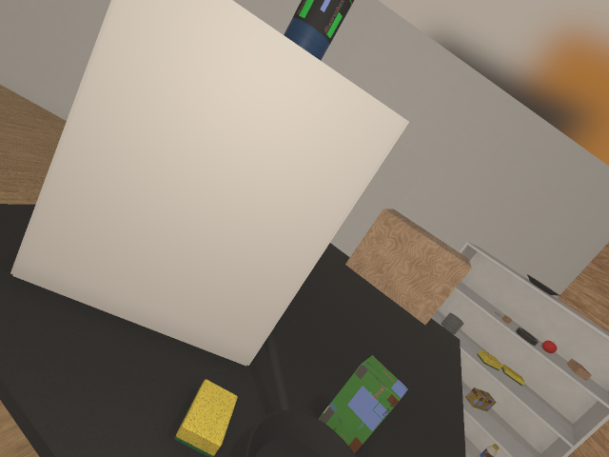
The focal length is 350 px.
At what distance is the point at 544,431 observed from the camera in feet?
5.81

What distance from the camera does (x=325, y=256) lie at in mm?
1696

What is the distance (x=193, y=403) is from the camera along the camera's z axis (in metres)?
0.56

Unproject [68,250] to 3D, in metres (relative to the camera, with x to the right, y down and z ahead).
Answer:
(-0.422, 0.040, 0.616)

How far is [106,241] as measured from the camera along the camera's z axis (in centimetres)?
61.6

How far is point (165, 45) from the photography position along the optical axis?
1.696ft

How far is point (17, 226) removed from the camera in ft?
2.42

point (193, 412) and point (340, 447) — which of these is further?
point (340, 447)

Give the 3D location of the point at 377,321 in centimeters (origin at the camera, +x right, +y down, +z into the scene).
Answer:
(28.4, 36.2, 134.6)

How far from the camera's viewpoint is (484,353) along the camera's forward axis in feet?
5.90

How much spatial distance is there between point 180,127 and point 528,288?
2.02 metres

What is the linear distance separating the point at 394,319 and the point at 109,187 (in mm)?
1218

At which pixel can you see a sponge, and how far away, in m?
(206, 419), 0.547 m

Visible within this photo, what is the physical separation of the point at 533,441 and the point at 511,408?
0.540 feet

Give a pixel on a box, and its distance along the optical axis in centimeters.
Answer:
(363,403), 67.6 centimeters

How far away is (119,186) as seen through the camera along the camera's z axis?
58.4cm

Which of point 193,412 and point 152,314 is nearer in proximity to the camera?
point 193,412

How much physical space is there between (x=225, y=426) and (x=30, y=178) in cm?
251.6

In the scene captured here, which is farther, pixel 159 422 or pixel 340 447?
pixel 340 447
